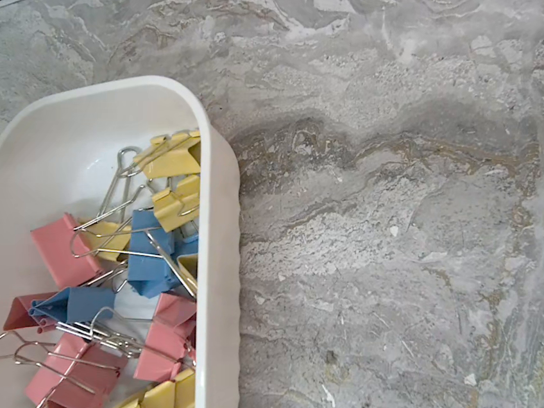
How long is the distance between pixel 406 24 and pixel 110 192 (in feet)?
0.793

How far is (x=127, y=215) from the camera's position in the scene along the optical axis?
331mm

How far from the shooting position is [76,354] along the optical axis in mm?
298

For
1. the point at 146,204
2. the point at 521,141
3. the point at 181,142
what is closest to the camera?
the point at 521,141

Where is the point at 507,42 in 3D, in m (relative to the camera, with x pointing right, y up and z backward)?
(0.148, 0.095, -0.254)

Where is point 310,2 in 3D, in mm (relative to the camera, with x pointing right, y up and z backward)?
(29, 138, -312)

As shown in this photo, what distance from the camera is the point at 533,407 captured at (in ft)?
0.710

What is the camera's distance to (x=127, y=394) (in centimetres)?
30.5

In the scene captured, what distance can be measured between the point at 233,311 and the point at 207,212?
6.4 centimetres

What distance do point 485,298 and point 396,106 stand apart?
0.123m

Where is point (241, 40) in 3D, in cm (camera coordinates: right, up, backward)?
(-2.2, 11.6, -32.8)

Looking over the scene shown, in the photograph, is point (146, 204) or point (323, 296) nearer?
point (323, 296)

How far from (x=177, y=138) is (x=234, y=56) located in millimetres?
73

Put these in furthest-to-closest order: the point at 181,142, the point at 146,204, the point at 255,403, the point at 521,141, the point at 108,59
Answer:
the point at 108,59 → the point at 146,204 → the point at 181,142 → the point at 255,403 → the point at 521,141

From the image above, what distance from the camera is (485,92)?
0.832 feet

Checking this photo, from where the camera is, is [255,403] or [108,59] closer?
[255,403]

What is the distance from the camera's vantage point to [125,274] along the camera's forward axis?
32.2 centimetres

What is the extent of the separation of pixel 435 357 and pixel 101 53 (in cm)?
33.8

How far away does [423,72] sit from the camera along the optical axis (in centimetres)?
27.1

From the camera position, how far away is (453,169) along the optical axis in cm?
25.3

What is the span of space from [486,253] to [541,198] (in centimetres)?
4.3

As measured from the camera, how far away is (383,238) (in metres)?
0.261
